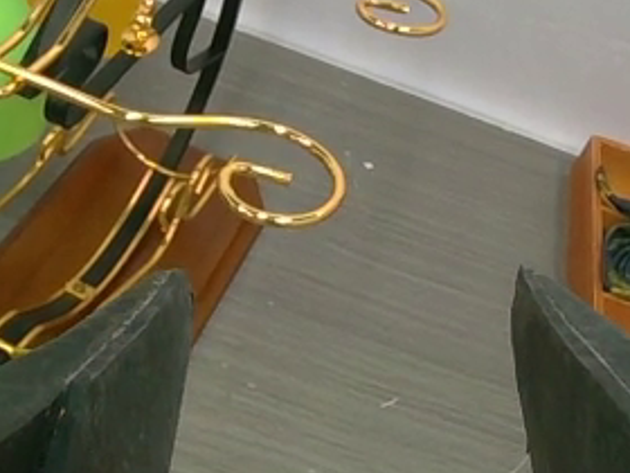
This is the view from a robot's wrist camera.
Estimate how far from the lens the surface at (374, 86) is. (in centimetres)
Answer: 76.9 centimetres
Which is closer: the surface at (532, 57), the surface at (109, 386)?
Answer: The surface at (109, 386)
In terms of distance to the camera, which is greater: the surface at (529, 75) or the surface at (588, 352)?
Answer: The surface at (529, 75)
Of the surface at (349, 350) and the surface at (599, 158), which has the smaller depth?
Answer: The surface at (349, 350)
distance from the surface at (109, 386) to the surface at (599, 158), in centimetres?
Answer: 65.1 centimetres
